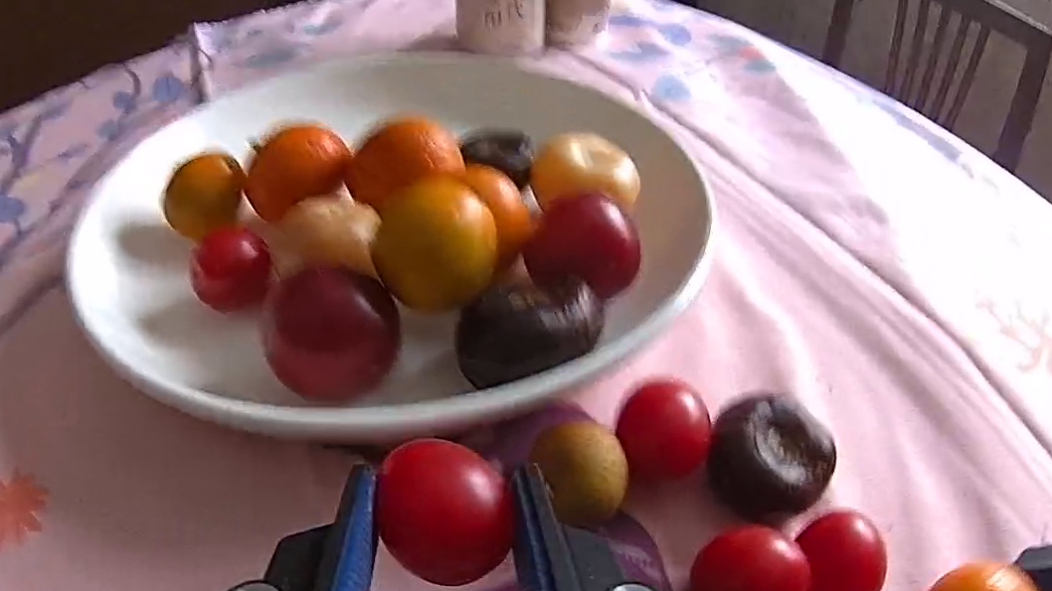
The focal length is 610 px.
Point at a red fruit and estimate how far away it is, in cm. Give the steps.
Location: (586, 237)
Opposite edges: (535, 231), (640, 254)
Size in pixels = √((640 − 535)² + (254 − 231)²) = 107 px
True size ≈ 3.5 cm
Depth = focal length × true size / size in pixels = 610 × 3.5 / 107 = 20.0 cm
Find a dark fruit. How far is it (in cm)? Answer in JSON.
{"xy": [774, 458], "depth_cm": 15.0}
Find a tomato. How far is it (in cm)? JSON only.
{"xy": [447, 524], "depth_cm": 10.8}
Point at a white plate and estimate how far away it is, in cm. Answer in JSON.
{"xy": [199, 359], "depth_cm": 19.4}
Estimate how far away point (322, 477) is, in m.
0.172
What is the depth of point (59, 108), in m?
0.389
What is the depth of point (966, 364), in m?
0.187
